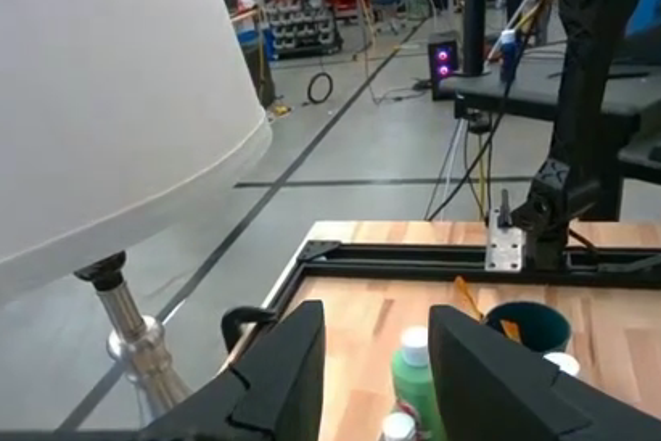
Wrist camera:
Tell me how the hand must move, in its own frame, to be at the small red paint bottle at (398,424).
You'd move 1.8 inches to the right, 9.7 inches down and 10.3 inches forward.

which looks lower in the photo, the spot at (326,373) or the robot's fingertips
The spot at (326,373) is lower in the photo.

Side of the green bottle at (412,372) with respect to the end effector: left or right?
From what I can see, right.

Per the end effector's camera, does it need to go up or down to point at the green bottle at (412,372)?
It's down.

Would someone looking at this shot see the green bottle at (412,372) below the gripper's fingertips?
Yes.

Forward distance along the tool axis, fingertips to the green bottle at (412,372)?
About 10.8 inches, forward only.

